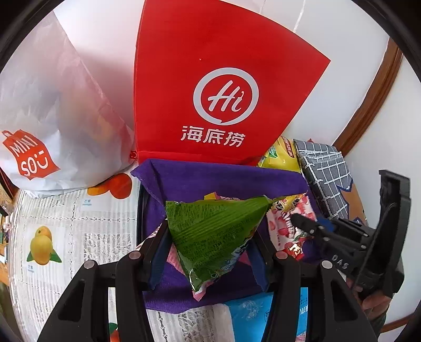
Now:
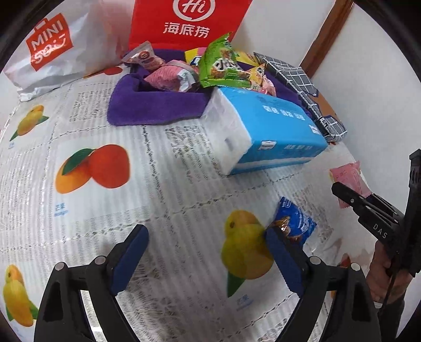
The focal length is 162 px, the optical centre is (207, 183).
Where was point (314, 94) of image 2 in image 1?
[348, 187]
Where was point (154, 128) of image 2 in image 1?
[168, 314]
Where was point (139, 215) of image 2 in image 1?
out of view
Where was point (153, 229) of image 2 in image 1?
out of view
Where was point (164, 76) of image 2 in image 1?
[177, 267]
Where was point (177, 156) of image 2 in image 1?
[186, 339]
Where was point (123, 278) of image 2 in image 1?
on the gripper
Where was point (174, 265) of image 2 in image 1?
out of view
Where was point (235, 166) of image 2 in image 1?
out of view
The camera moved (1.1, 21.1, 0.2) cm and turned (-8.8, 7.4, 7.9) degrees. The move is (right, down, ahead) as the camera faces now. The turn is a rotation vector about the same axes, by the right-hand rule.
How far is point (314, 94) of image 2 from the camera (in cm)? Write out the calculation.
Match in image 1: (348, 187)
Lens distortion: too large to triangulate
Depth ≈ 41.7 cm
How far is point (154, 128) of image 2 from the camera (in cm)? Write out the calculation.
Match in image 1: (168, 314)
Lens distortion: too large to triangulate
Depth ≈ 16.9 cm
